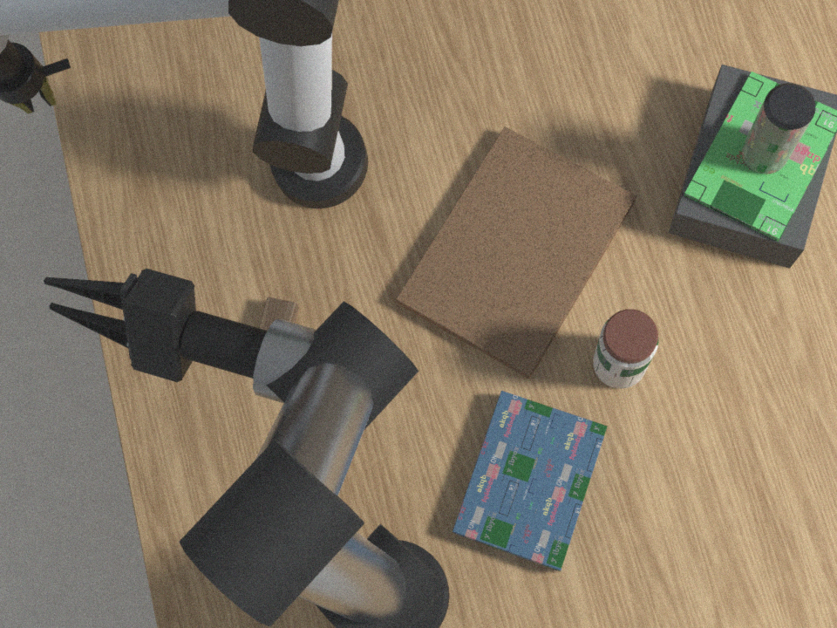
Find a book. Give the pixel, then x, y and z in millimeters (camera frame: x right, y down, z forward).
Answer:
[750, 187], at (382, -145, 1323)

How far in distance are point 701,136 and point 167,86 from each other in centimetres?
68.6

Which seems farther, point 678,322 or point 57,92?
point 57,92

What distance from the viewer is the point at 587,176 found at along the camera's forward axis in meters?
1.41

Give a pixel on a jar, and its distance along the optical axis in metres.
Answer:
(625,348), 1.223 metres

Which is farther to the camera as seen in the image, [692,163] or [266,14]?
[692,163]

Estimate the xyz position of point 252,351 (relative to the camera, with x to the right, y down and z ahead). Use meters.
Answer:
(-0.145, 0.033, 1.007)

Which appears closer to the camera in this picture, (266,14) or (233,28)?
(266,14)

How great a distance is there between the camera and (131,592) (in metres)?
2.21

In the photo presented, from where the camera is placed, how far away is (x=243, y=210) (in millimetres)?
1457

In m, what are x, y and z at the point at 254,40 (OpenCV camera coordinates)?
(-0.217, -0.360, 1.517)

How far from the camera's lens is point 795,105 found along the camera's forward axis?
3.944 ft

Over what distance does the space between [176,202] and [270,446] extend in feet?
2.29

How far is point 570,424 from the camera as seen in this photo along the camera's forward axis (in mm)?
1326

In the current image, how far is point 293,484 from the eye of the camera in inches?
32.02

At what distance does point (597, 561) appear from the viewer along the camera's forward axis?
1.31 m

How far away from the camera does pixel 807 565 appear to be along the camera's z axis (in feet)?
4.24

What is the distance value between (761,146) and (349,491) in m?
0.61

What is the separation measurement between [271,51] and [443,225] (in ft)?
1.24
